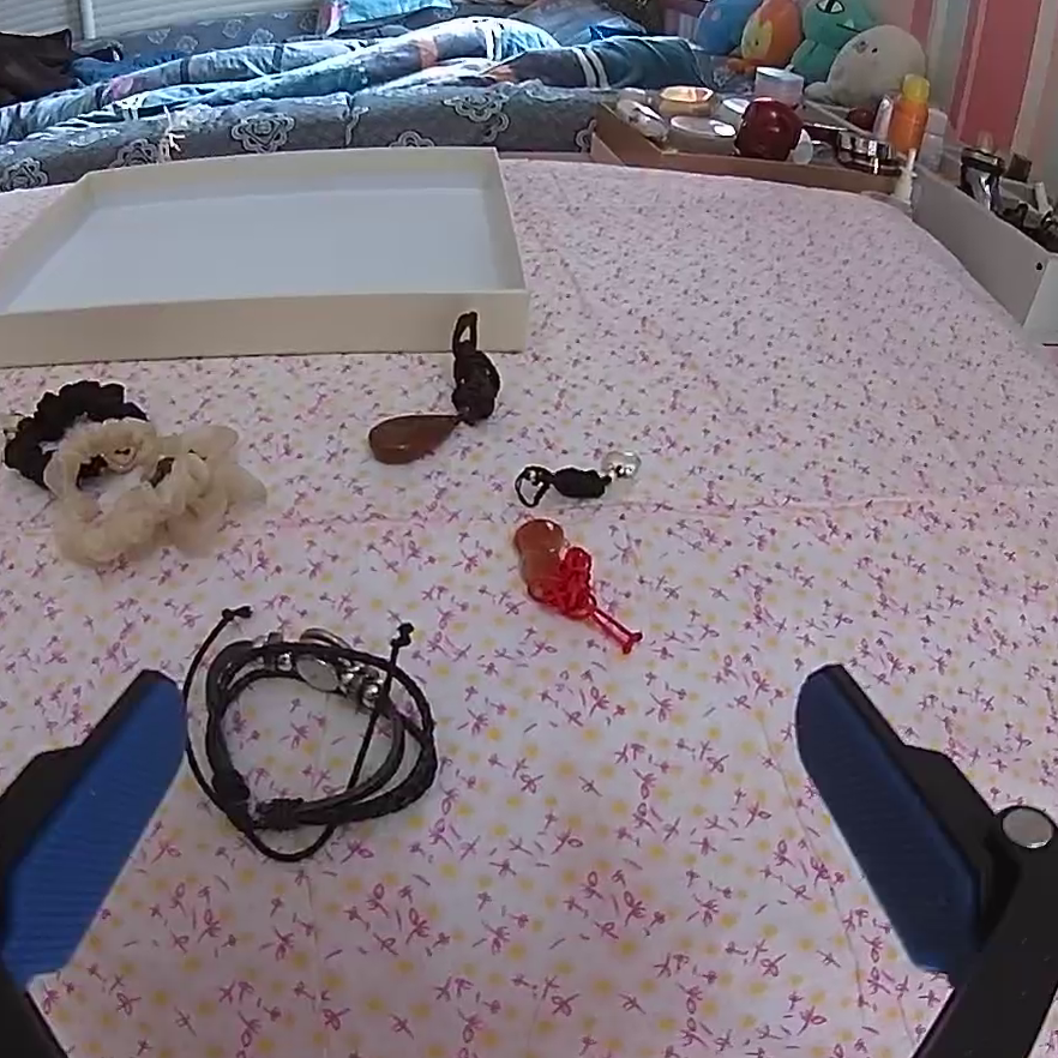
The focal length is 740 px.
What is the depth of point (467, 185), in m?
0.540
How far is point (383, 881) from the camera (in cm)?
17.0
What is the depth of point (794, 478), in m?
0.302
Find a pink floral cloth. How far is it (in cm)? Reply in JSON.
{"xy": [614, 979], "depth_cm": 15.0}
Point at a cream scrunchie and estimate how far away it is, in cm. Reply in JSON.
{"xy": [200, 481], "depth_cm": 25.7}
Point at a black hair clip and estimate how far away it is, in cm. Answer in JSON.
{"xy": [620, 464], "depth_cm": 29.9}
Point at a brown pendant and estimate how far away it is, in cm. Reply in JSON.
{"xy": [408, 438], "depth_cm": 30.4}
